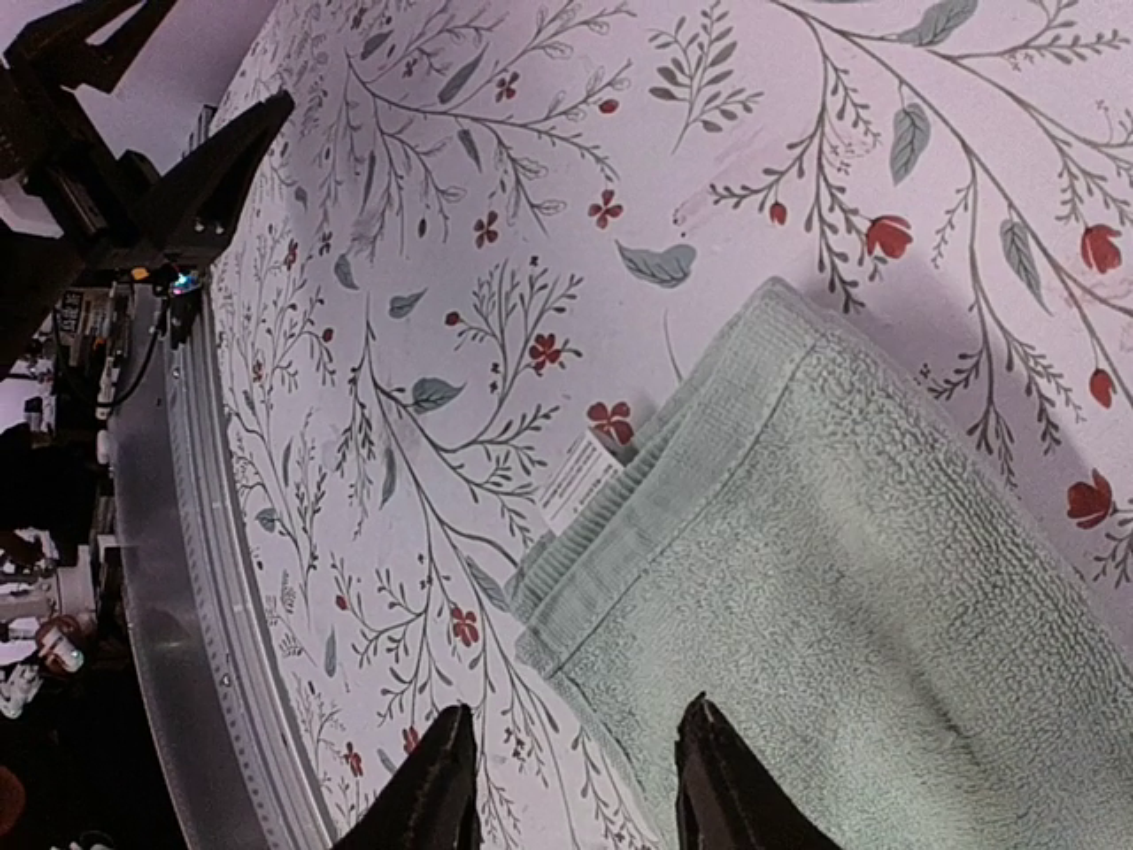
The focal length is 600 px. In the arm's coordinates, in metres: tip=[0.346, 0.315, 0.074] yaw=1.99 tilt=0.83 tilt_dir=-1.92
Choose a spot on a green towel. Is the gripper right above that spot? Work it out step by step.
Green towel: at (804, 556)
Going straight down, the gripper lands at: (709, 656)
Gap right in the picture ≈ 0.024 m
Gap up in the picture ≈ 0.025 m
Picture right, in the arm's axes = (cos(yaw), sin(yaw)) = (cos(1.99), sin(1.99)) = (-0.407, 0.913)
Picture up, in the arm's axes = (-sin(yaw), cos(yaw)) = (-0.913, -0.407)
Move = gap right · picture right + gap up · picture up = 0.024 · (-0.407, 0.913) + 0.025 · (-0.913, -0.407) = (-0.033, 0.012) m
Goal = tip + move = (0.346, 0.315) + (-0.033, 0.012) = (0.313, 0.327) m
Distance to move = √((-0.033)² + 0.012²) = 0.035 m
Lined up (within 0.02 m)? 0.035 ≥ 0.02, so no
